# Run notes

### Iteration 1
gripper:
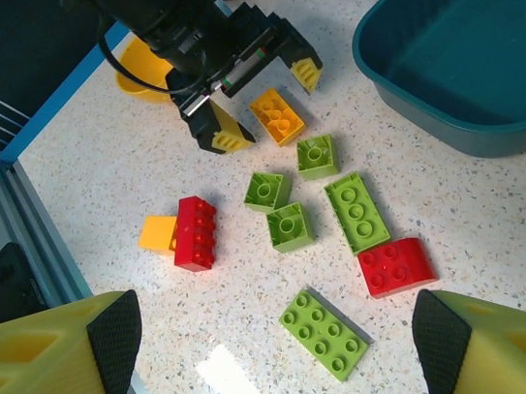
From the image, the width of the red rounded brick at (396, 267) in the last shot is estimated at 0.034 meters.

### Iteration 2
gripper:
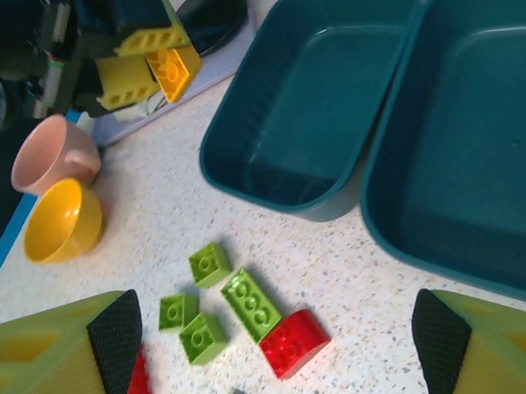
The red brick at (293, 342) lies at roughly 0.295 meters from the camera.
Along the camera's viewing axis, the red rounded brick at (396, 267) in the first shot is 0.265 meters out.
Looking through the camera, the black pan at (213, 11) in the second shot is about 0.566 meters away.
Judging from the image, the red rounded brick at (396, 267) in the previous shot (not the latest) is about 0.047 meters long.
